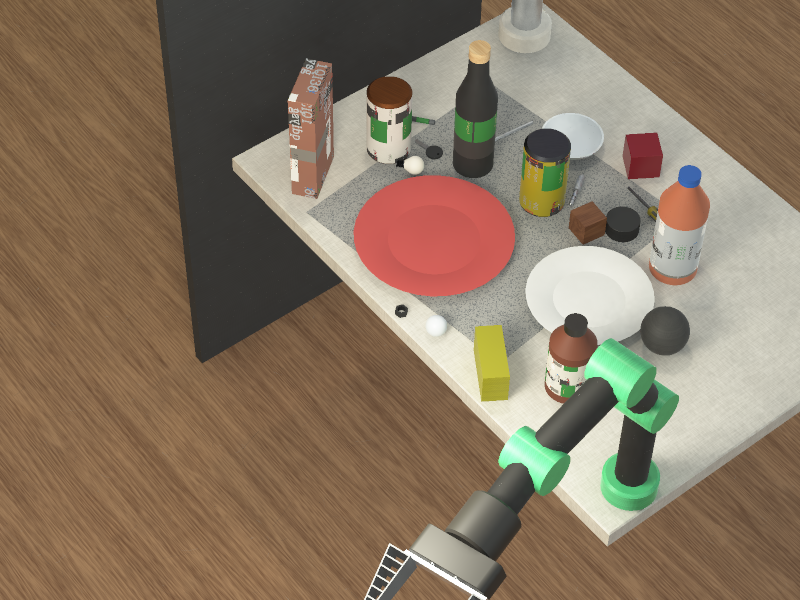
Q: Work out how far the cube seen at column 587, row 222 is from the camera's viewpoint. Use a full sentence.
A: The cube seen at column 587, row 222 lies at roughly 2.72 metres from the camera.
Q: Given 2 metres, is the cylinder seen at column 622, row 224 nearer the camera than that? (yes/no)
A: no
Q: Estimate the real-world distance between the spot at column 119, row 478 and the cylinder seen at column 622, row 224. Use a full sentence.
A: The Euclidean distance from the spot at column 119, row 478 to the cylinder seen at column 622, row 224 measures 1.01 metres.
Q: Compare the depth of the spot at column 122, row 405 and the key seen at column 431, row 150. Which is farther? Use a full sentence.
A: Of the spot at column 122, row 405 and the key seen at column 431, row 150, the camera is farther from the spot at column 122, row 405.
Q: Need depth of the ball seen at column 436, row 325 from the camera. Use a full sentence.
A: The z-distance from the camera to the ball seen at column 436, row 325 is 2.62 metres.
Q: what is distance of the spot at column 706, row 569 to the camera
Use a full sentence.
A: The spot at column 706, row 569 sits 3.14 metres from the camera.
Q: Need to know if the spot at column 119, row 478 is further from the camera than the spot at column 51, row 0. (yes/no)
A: no
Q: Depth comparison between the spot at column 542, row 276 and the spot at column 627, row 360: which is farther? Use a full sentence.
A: Between the spot at column 542, row 276 and the spot at column 627, row 360, the one lying at greater depth is the spot at column 542, row 276.
